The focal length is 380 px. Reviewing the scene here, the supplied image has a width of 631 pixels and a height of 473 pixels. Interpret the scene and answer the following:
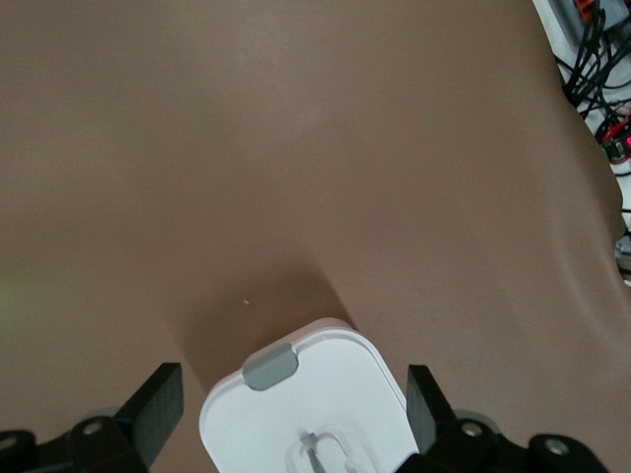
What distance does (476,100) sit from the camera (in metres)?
0.579

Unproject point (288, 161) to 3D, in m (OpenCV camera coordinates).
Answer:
(-0.046, -0.121, 0.582)

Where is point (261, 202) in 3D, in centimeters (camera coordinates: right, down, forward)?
(-8.7, -5.9, 58.7)

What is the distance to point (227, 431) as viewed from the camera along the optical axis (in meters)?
0.458

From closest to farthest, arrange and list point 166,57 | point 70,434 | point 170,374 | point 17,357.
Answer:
point 70,434, point 170,374, point 166,57, point 17,357

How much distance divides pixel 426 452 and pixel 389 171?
526 millimetres

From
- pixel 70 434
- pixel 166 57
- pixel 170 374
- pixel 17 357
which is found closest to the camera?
pixel 70 434

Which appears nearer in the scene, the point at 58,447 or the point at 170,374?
the point at 58,447

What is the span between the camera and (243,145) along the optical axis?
0.578 m

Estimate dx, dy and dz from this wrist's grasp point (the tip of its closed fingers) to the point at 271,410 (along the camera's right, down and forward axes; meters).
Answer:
(-0.046, 0.141, 0.291)

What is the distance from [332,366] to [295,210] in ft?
0.802

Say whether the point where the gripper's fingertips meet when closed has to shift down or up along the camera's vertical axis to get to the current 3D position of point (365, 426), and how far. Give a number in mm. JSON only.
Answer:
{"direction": "down", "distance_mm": 163}

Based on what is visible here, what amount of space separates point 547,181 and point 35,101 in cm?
79.0

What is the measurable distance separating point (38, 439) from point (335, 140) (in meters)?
0.674

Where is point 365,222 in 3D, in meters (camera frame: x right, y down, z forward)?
(0.072, -0.029, 0.593)

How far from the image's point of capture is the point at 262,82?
0.571 meters

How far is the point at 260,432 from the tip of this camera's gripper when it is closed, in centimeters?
34.5

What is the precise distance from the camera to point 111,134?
0.573m

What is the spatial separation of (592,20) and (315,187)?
18.57 inches

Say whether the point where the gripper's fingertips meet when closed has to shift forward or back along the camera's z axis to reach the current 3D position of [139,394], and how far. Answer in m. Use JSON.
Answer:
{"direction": "back", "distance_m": 0.040}

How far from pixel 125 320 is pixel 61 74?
38.4 cm

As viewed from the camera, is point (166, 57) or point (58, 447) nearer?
point (58, 447)

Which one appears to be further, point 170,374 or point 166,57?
point 166,57

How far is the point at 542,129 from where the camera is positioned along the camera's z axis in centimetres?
58.6

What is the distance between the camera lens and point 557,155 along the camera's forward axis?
58.9 cm

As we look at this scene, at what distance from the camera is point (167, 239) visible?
0.589 meters

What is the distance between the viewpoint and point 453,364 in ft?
2.022
